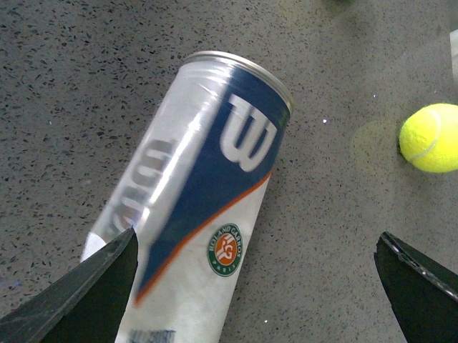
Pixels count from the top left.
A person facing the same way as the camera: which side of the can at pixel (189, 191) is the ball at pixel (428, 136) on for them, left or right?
Right
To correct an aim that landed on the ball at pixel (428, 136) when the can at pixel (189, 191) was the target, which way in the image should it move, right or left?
Left
